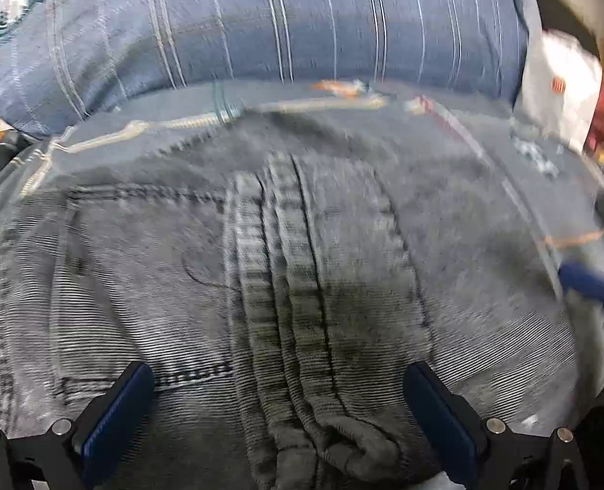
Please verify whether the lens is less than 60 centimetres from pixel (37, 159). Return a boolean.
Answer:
true
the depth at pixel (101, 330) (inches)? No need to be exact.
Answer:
Estimated at 4 inches.
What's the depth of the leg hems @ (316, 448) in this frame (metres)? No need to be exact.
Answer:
Its depth is about 0.09 metres.
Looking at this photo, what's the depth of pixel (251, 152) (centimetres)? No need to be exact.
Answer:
Roughly 19 centimetres from the viewpoint.
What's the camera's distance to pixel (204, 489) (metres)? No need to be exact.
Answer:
0.08 metres or so.
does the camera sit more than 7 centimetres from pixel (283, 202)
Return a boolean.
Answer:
true
